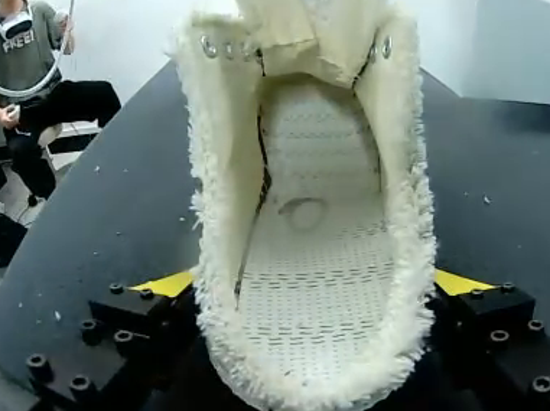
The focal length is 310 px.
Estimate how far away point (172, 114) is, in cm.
25.9
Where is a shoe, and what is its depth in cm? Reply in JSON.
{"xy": [313, 185], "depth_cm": 16.6}
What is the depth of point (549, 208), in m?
0.164
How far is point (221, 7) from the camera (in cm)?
125.6
